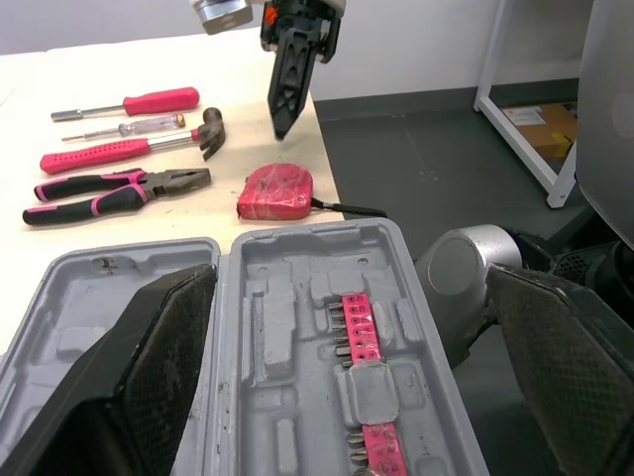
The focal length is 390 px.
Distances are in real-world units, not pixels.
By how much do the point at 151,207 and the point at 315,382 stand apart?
8.60 inches

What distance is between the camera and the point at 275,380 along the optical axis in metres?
0.22

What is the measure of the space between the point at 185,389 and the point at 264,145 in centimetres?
34.5

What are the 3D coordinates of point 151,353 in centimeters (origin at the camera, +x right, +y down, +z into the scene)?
(-2.7, 1.9, 6.3)

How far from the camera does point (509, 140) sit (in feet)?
4.80

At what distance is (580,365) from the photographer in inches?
2.62

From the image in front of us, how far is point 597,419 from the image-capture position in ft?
0.21

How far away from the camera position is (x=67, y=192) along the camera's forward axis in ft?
1.15

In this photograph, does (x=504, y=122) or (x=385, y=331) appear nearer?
(x=385, y=331)

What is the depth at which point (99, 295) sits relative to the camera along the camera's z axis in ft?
0.86

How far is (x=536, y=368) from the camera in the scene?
3.11 inches

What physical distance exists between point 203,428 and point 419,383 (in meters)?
0.11

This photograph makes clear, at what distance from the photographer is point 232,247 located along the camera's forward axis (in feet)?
0.88

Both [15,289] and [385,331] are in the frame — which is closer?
[385,331]

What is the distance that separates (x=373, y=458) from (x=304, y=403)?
0.153ft

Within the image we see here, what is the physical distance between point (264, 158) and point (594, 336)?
1.135 feet

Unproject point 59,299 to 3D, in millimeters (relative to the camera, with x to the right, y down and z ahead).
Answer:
(-170, 41, 255)

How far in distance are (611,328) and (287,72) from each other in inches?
10.58

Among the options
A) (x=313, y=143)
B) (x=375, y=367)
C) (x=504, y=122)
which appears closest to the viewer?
(x=375, y=367)

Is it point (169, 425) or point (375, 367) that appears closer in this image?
point (169, 425)

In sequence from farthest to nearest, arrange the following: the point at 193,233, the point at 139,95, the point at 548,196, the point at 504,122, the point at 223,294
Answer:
the point at 504,122 > the point at 548,196 > the point at 139,95 > the point at 193,233 > the point at 223,294

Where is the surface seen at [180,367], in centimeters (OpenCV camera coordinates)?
(-2.6, 2.4, 7.3)

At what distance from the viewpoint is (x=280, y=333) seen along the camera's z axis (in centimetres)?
22.6
